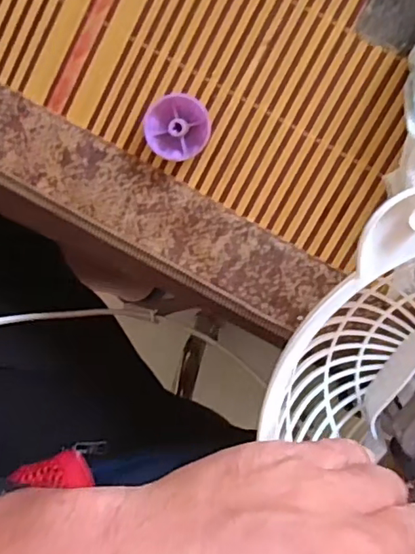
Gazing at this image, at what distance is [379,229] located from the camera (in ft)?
0.689

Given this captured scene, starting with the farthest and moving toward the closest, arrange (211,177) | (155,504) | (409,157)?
(211,177), (409,157), (155,504)

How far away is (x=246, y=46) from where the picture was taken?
27.8 cm

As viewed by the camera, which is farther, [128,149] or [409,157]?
[128,149]

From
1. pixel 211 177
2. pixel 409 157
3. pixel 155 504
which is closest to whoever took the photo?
pixel 155 504

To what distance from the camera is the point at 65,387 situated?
0.494 meters

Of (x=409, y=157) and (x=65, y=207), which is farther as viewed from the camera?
(x=65, y=207)

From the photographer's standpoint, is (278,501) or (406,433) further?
(406,433)

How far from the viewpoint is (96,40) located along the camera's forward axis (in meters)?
0.285

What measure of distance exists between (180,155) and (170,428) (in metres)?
0.308

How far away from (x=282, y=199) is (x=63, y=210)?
0.129 m

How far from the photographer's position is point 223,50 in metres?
0.280

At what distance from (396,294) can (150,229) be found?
0.475 ft

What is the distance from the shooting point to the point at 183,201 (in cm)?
30.0

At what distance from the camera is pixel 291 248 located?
30.0cm

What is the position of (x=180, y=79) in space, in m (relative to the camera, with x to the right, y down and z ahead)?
(-0.015, -0.111, 0.285)

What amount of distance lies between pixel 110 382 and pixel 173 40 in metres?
0.325

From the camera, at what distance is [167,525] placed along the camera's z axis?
0.589 ft

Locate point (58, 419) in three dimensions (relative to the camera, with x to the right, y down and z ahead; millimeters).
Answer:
(-135, 127, 491)

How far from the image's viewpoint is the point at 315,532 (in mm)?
182

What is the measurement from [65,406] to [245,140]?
0.319 m

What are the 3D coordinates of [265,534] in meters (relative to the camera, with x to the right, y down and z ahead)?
(0.019, 0.083, 0.180)
